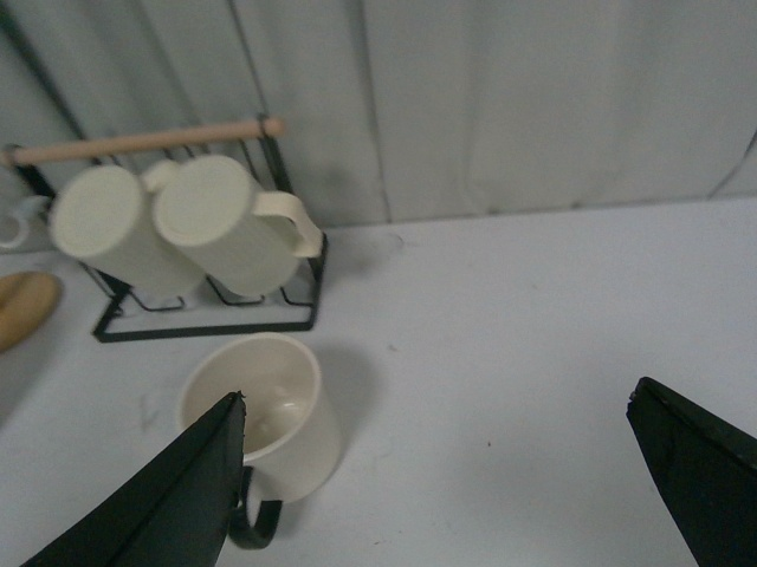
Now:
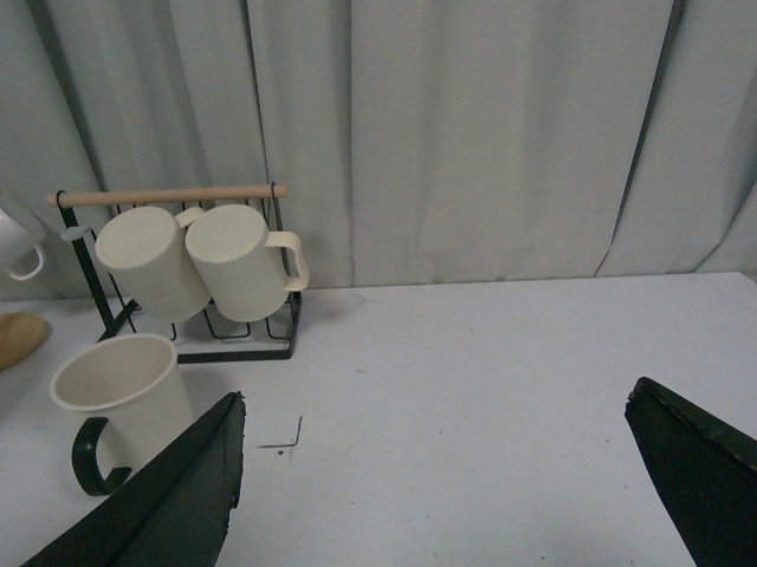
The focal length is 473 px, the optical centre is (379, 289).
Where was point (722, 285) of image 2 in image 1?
out of view
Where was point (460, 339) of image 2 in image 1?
[521, 300]
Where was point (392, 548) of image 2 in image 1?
out of view
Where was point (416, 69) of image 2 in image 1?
out of view
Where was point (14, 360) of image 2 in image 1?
[25, 333]
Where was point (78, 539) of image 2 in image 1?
on the gripper
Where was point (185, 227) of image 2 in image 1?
[154, 194]
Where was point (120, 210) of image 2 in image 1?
[94, 159]
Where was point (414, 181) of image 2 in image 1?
[460, 91]
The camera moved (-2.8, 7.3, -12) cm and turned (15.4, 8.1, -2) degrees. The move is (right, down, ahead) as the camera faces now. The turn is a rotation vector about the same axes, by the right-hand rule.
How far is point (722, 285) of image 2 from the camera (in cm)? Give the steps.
In image 1: out of view, so can't triangulate
Depth: about 64.5 cm
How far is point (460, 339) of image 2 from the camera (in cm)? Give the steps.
In image 1: (521, 300)
Lens distortion: small
With the camera's turn undone = (521, 300) rotated by (-15.4, -8.1, 2) degrees = (452, 433)
Parallax in y = 433 - 339 = 94 px
Pixels from centre = 433 - 289 = 144 px
Depth = (focal length * move down - pixels from centre * move ahead) / parallax = (473 * 7.3 - 144 * (-12)) / 94 = (3452.9 - (-1728)) / 94 = 5180.9 / 94 = 55.1 cm
